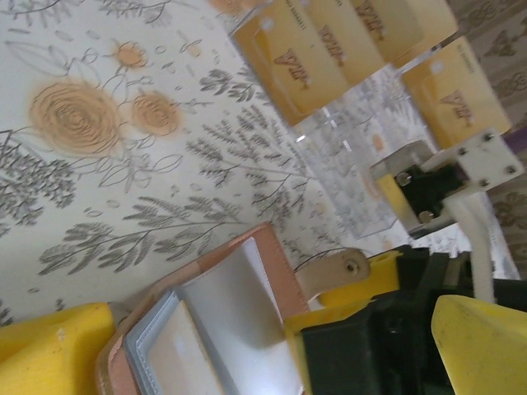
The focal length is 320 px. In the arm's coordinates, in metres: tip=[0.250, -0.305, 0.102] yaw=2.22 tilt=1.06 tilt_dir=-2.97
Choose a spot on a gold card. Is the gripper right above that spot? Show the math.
Gold card: pixel (449, 86)
Spot straight below the gripper: (165, 327)
Gap right in the picture ≈ 0.175 m
Gap up in the picture ≈ 0.181 m
Picture right, in the arm's axes = (cos(yaw), sin(yaw)) = (cos(2.22), sin(2.22)) = (-0.605, 0.797)
Picture up, in the arm's axes = (-sin(yaw), cos(yaw)) = (-0.797, -0.605)
Move = gap right × picture right + gap up × picture up = 0.175 × (-0.605, 0.797) + 0.181 × (-0.797, -0.605) = (-0.250, 0.030) m
Target = tip + move = (0.250, -0.305) + (-0.250, 0.030) = (0.000, -0.275) m
Length of the move = √((-0.250)² + 0.030²) = 0.252 m
Lined up (within 0.02 m)? 0.252 ≥ 0.02, so no
